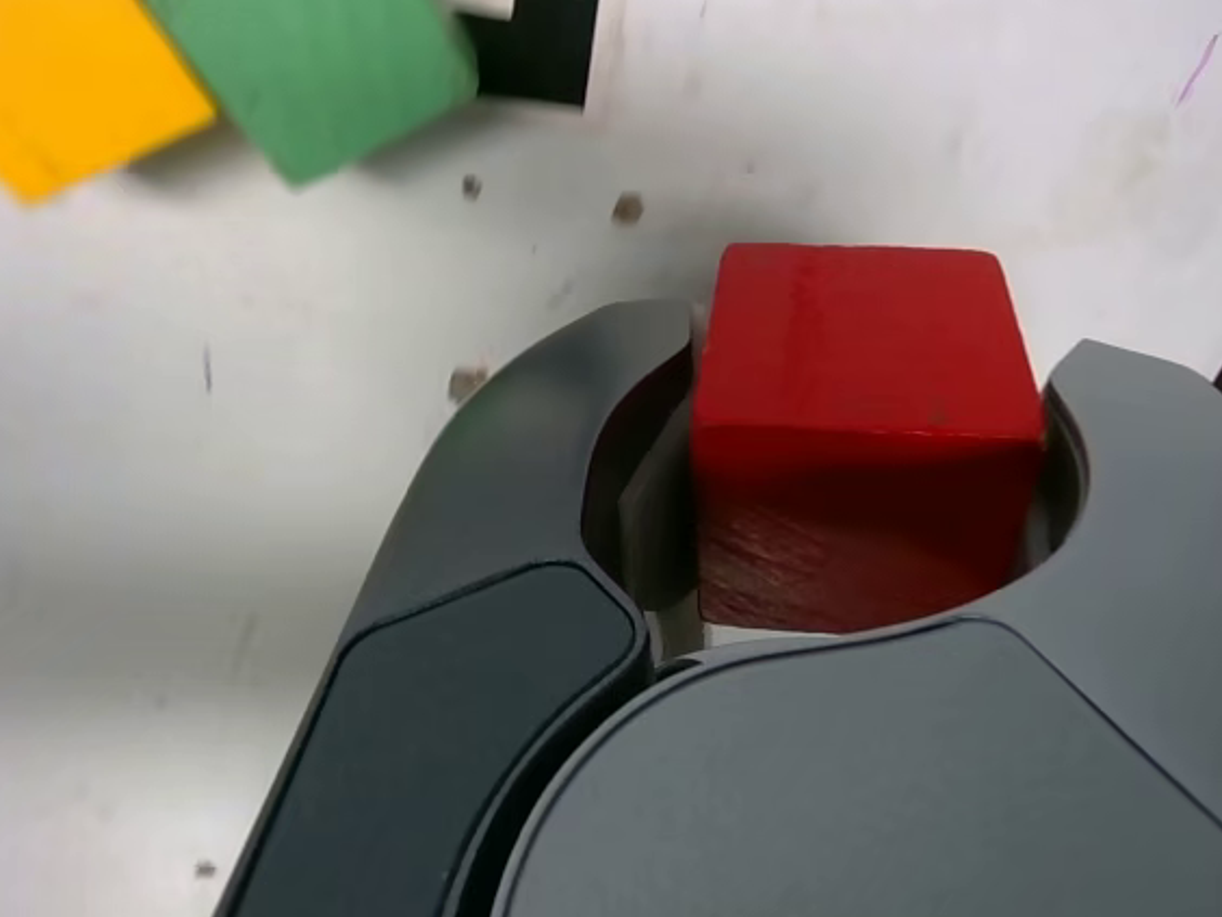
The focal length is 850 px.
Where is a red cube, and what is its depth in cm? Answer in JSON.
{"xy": [856, 428], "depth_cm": 9.2}
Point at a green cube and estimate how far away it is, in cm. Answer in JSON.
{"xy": [315, 33], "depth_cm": 14.5}
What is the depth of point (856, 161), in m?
0.219
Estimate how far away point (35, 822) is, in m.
0.284
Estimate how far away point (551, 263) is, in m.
0.216
